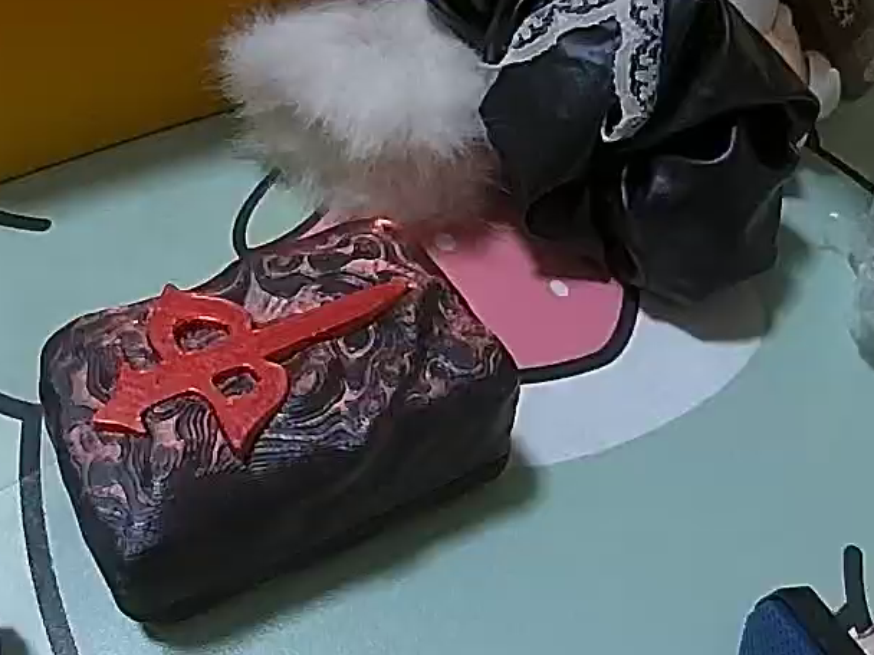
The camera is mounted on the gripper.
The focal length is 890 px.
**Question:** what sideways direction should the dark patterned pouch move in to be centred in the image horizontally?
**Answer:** Right.

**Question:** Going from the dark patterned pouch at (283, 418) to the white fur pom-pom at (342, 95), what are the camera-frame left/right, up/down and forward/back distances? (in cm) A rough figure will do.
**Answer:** Right 1 centimetre, up 6 centimetres, forward 5 centimetres.

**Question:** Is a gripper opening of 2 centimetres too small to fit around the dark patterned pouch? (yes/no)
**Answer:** Yes.

